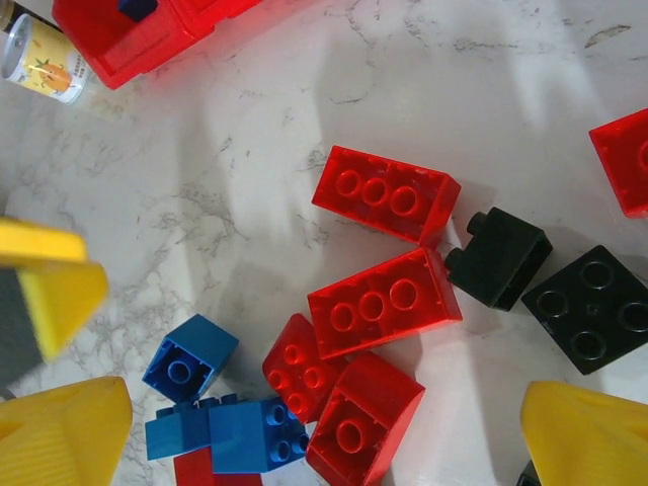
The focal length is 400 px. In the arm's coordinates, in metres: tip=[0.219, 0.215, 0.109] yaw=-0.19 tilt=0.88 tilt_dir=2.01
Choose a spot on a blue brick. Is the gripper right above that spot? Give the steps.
Blue brick: pixel (194, 351)
Going straight down, the gripper lands at: (460, 375)
Offset right in the picture ~ -0.125 m
Offset up in the picture ~ 0.010 m
Picture right, in the arm's axes = (cos(yaw), sin(yaw)) = (cos(-0.19), sin(-0.19)) = (0.982, -0.189)
Picture up, in the arm's axes = (-sin(yaw), cos(yaw)) = (0.189, 0.982)
Move = offset right * picture right + offset up * picture up = -0.125 * (0.982, -0.189) + 0.010 * (0.189, 0.982) = (-0.121, 0.033) m
Goal = tip + move = (0.219, 0.215) + (-0.121, 0.033) = (0.098, 0.248) m
Length of the move = sqrt((-0.121)**2 + 0.033**2) = 0.125 m
Lined up (within 0.02 m)? 0.125 >= 0.02, so no
